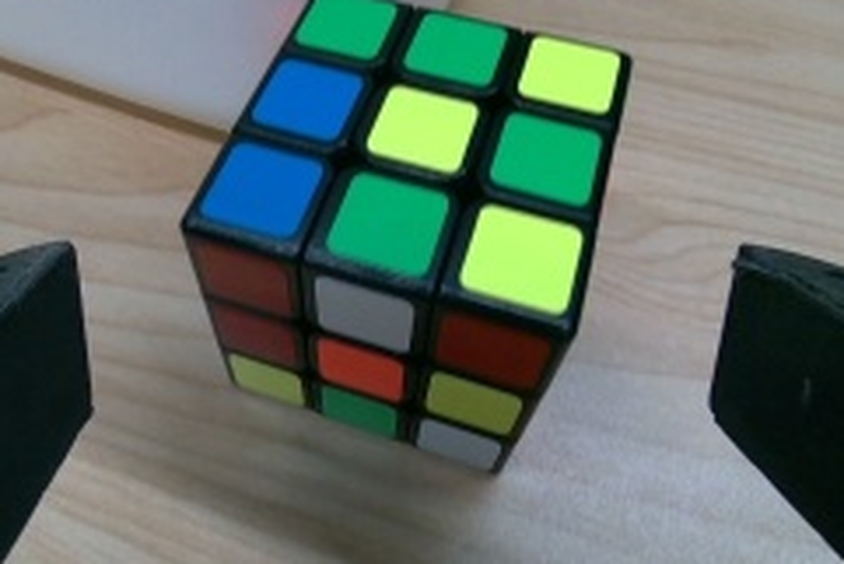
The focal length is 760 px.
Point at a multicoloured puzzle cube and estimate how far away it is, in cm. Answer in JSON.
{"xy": [386, 229], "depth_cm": 10.6}
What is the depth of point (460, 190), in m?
0.11
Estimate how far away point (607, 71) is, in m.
0.12
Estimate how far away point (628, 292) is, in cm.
16.6
